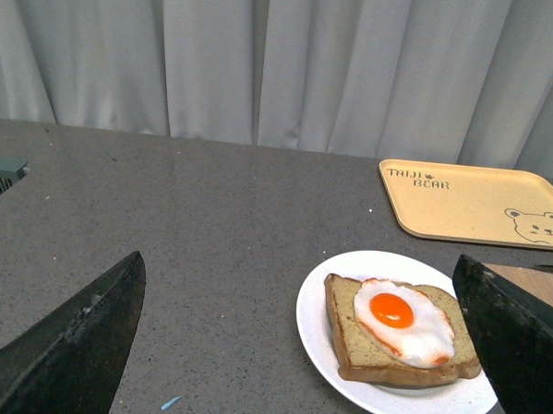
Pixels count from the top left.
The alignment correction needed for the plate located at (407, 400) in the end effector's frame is 11 cm right and 24 cm down.
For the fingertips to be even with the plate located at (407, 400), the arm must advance 10 cm.
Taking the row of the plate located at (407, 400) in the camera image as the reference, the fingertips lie above it.
